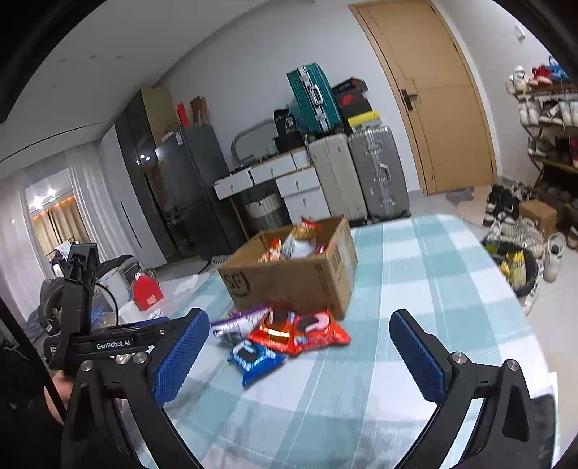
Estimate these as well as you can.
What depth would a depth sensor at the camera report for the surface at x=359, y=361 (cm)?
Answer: 22.7 cm
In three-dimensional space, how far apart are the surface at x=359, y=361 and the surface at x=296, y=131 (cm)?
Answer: 179.5 cm
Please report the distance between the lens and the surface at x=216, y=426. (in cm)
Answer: 18.8 cm
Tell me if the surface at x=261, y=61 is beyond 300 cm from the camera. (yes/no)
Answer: no
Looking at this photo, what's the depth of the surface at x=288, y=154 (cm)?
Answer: 168.7 cm
